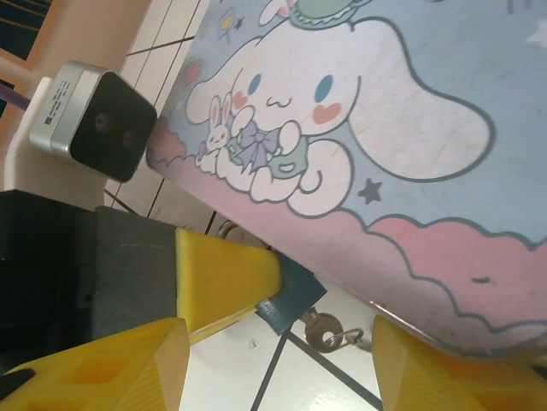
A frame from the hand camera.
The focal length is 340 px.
> Estimate how far the cartoon tin box at (385, 145) lies from the point at (116, 119) in the physical scene. Give it in inches. Roughly is fine.
5
> Q: distance between the point at (461, 345) and the point at (425, 14)? Give it in inches. Roughly is fine.
3
> between the point at (237, 86) and the point at (425, 14) which is further from camera
point at (237, 86)
> Find the distance between the point at (460, 185) and the point at (237, 86). Give it in inches. Roughly is fine.
4
> what is the distance from camera to the point at (116, 119) minus the distance to the point at (355, 120)
Give it in inches. Roughly is fine.
3
> Tell me how far it is between the point at (355, 120) and the point at (365, 328). Give it in inches. Roughly is fine.
4
